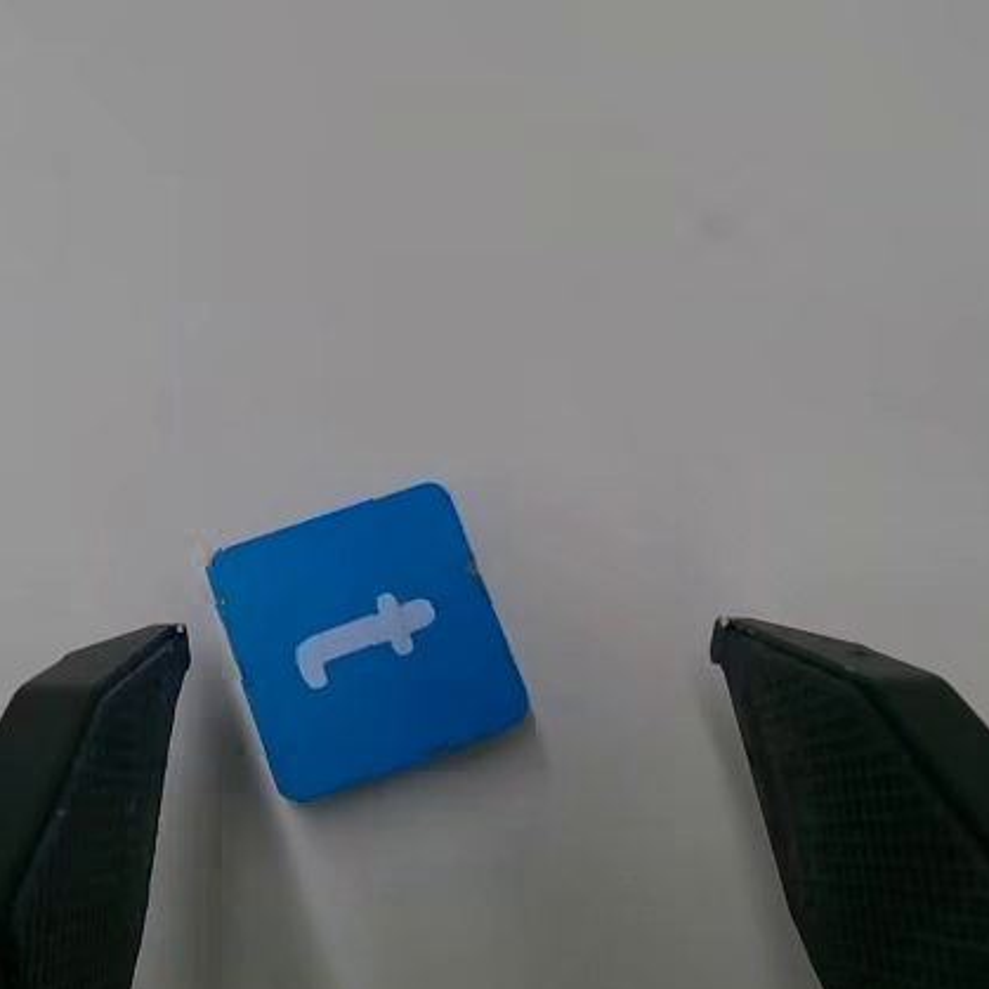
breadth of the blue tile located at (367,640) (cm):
3
